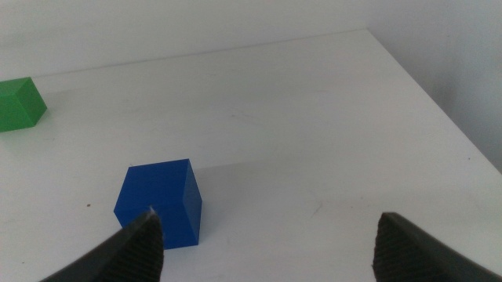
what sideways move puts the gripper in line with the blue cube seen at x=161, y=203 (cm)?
left: 6.8 centimeters
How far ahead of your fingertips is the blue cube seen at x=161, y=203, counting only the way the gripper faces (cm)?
11.7 centimeters
